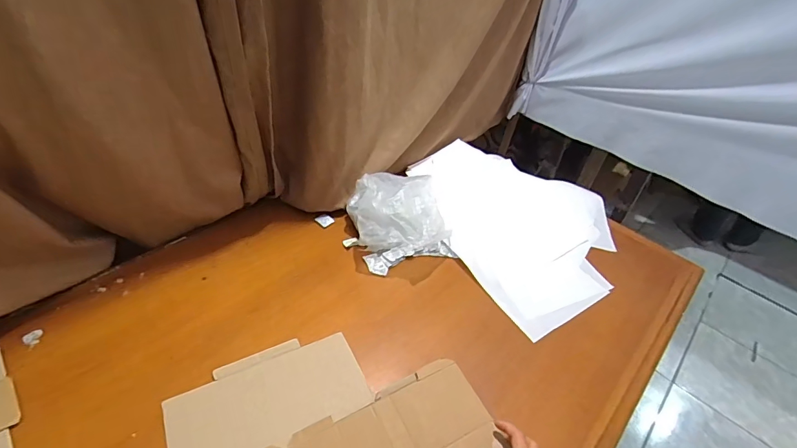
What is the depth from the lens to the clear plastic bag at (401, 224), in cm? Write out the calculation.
Edges: (362, 177), (387, 274)
Actual size across the view ≈ 19.9 cm
Apparent size = √((387 - 362)² + (274 - 177)²) = 100 px
Focal length ≈ 410 px
Distance from the camera = focal length × actual size / apparent size = 410 × 19.9 / 100 = 81.6 cm
